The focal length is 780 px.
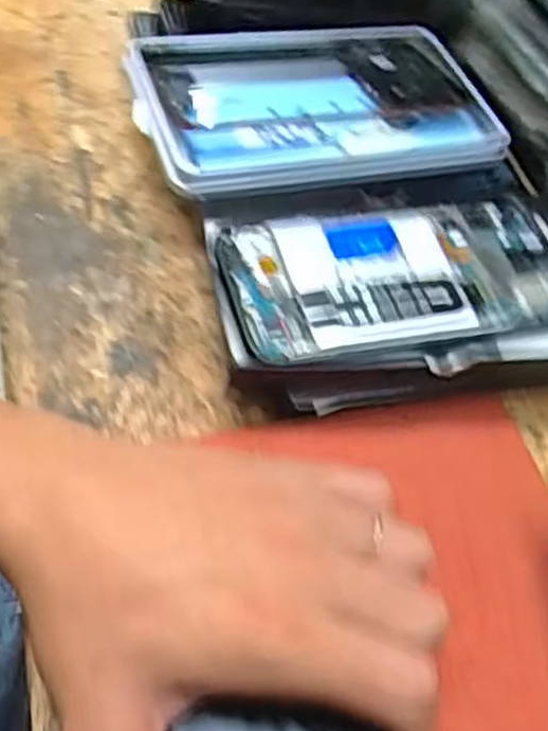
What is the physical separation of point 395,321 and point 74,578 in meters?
0.17

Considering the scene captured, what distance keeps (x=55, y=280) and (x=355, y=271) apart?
136mm

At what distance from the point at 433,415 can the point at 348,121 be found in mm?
157

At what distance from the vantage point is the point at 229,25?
40.6cm

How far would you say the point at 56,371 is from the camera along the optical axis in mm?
327

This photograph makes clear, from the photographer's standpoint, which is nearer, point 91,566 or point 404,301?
point 91,566

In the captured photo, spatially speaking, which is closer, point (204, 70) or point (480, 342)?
point (480, 342)

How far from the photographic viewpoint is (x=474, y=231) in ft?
1.19

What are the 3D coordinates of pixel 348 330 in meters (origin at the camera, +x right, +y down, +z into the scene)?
(0.030, -0.014, 0.320)

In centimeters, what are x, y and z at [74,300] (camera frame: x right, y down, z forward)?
(-9.0, -2.9, 34.9)

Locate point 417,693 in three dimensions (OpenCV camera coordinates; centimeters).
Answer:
(4.1, 9.4, 22.5)

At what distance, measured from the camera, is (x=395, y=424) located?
0.33 m

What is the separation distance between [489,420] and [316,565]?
0.14 metres

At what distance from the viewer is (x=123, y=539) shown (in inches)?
9.25

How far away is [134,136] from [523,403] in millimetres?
242

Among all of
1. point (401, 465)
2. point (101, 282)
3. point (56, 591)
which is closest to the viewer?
point (56, 591)

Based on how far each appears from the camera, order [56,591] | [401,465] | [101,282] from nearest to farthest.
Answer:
[56,591] < [401,465] < [101,282]

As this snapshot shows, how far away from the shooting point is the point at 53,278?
352 mm

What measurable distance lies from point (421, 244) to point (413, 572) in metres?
0.16

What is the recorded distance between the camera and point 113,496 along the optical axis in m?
0.24

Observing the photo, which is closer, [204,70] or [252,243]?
[252,243]

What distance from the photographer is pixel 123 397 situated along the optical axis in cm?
32.4

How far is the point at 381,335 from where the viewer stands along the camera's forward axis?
1.054 ft
